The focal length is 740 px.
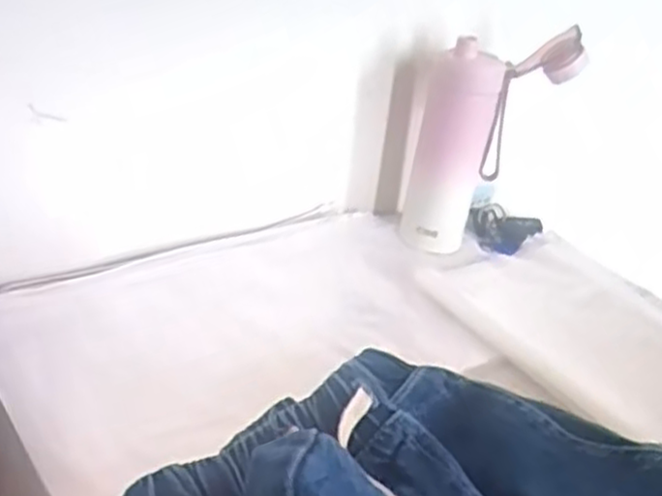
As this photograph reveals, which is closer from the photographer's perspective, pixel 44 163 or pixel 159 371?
pixel 159 371

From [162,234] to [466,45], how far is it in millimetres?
399

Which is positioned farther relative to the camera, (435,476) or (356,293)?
(356,293)

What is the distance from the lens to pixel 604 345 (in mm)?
667

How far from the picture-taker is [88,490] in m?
0.449

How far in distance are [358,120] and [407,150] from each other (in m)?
0.075

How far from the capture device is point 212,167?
81.1cm

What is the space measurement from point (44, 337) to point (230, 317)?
156 millimetres

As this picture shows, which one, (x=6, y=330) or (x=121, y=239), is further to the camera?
(x=121, y=239)

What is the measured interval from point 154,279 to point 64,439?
8.48 inches

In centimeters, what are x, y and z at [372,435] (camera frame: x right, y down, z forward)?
(2.5, 11.2, 44.0)

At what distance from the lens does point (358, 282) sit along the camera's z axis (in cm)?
73.3

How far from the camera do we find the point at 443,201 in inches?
32.40

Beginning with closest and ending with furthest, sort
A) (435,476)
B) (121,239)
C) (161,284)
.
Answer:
(435,476), (161,284), (121,239)

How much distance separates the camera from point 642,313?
0.731m

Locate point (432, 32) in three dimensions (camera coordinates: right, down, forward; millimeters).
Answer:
(116, -247, 848)

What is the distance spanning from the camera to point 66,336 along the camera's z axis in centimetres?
59.5

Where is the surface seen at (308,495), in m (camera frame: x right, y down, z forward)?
(-0.007, 0.081, 0.243)

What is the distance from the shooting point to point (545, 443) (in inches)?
18.47

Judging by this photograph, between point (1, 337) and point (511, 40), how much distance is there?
0.712m

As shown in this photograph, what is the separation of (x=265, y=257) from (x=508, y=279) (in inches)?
9.83

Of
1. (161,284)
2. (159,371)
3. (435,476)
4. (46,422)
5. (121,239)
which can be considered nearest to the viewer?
(435,476)

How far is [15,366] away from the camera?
0.566 m
